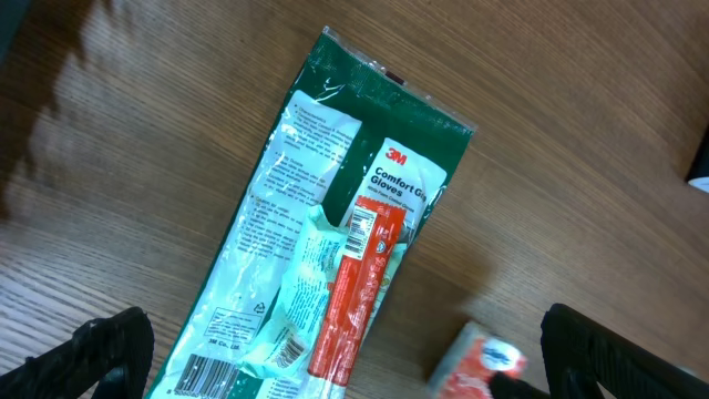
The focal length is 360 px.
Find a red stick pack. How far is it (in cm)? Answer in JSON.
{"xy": [378, 217], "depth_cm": 22.9}
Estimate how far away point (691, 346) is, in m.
0.398
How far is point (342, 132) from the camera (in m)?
0.251
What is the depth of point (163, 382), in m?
0.086
